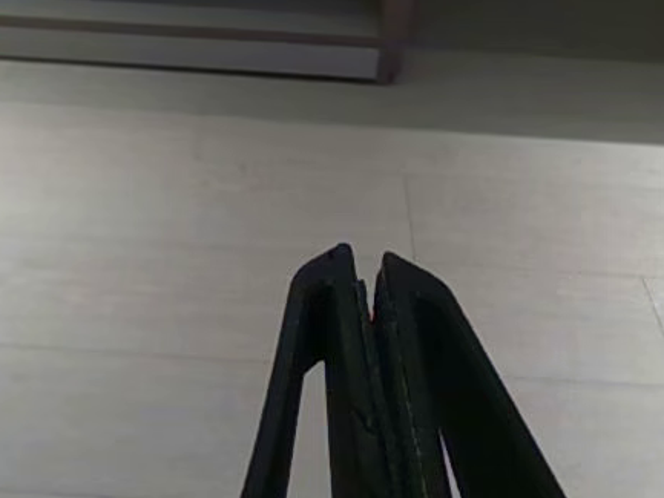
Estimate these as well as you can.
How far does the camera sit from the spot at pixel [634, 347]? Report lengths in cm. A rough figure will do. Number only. 113
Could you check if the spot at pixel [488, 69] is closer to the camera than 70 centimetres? No.
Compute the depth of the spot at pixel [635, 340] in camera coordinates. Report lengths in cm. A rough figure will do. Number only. 114
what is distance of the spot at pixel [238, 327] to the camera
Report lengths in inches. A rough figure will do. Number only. 43
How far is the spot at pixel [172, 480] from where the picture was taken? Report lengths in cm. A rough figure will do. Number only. 92
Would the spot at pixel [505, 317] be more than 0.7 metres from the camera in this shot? Yes.
